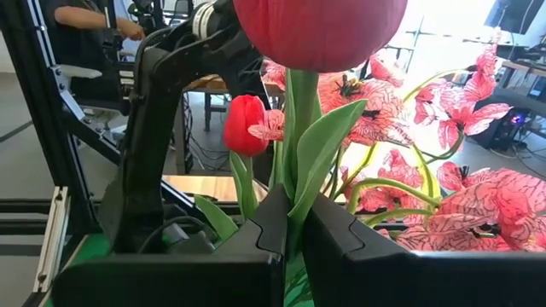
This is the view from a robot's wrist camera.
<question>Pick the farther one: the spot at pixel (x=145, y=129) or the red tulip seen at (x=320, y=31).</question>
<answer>spot at pixel (x=145, y=129)</answer>
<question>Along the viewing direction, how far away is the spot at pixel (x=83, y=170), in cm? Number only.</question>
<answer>44.6</answer>
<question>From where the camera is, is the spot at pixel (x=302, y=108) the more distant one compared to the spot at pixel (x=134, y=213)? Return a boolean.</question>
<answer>false</answer>
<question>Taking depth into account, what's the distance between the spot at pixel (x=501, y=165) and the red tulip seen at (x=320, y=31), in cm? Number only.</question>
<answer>348.9</answer>
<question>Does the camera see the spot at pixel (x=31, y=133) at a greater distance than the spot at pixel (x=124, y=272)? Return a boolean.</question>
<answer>true</answer>
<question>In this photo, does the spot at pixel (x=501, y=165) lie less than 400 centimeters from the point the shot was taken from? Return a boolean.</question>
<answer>true</answer>
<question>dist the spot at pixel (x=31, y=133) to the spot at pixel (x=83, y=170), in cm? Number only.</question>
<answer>265.3</answer>
